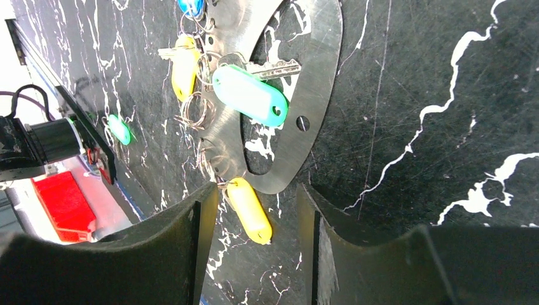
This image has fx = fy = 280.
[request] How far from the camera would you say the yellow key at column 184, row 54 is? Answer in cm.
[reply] 17.8 cm or so.
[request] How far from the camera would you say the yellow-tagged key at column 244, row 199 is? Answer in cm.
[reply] 18.6 cm or so.
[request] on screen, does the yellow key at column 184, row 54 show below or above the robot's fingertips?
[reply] The yellow key at column 184, row 54 appears above the robot's fingertips in the photo.
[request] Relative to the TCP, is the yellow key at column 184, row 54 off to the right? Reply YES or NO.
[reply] NO.
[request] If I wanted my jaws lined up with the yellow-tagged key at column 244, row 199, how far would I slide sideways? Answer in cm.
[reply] 0.9 cm left, roughly.
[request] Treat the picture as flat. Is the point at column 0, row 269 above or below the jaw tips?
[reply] The point at column 0, row 269 appears below the jaw tips in the picture.
